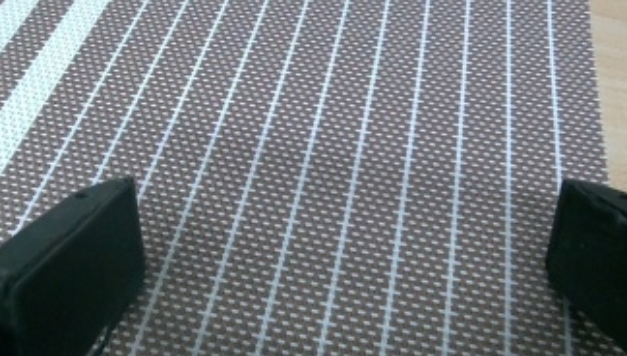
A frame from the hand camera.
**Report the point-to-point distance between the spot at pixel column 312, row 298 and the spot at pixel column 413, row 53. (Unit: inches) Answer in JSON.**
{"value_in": 3.0}

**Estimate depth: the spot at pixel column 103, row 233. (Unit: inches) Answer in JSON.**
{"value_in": 2.7}

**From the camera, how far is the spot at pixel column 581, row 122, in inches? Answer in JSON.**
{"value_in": 4.5}

